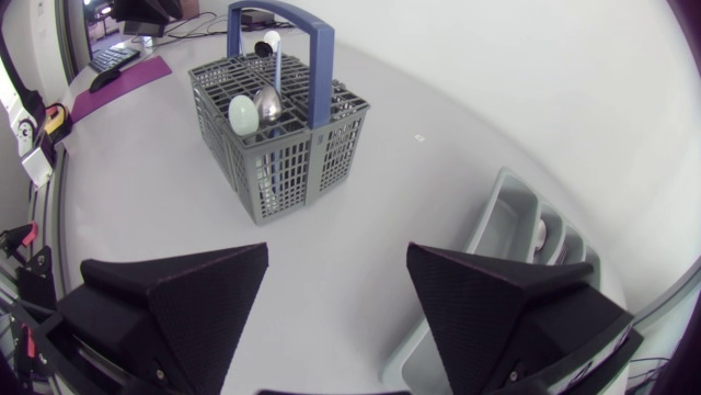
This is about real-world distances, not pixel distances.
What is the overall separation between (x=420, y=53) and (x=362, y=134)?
15.90 inches

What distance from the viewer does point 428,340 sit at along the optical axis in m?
0.21

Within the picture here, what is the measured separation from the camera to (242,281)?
78mm

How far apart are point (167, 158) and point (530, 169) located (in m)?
0.74

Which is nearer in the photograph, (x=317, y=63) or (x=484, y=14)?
(x=317, y=63)

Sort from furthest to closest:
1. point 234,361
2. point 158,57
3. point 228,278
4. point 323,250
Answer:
point 158,57 > point 323,250 > point 234,361 > point 228,278

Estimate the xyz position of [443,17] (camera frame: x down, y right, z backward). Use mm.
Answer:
(-450, 275, -516)

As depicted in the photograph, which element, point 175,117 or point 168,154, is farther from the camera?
point 175,117

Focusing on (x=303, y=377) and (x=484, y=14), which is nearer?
(x=303, y=377)

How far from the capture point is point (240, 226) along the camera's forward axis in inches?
10.68

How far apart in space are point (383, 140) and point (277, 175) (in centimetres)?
24.5

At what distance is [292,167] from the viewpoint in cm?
23.8

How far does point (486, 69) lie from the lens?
20.15 inches

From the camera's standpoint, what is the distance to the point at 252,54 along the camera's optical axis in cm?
32.8

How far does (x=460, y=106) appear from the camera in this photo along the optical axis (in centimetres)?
60.2

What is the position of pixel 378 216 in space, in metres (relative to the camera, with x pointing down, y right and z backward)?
(0.040, 0.048, -0.313)

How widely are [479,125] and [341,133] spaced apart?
0.47 meters

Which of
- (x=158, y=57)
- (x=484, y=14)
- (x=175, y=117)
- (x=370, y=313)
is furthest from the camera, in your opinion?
(x=158, y=57)

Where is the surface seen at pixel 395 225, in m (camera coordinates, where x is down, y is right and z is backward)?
(0.051, 0.070, -0.308)

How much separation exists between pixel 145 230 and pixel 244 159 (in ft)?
0.61

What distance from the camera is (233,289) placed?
0.231ft

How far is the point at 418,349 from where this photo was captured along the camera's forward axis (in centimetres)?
20.3

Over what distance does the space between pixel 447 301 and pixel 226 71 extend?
334mm
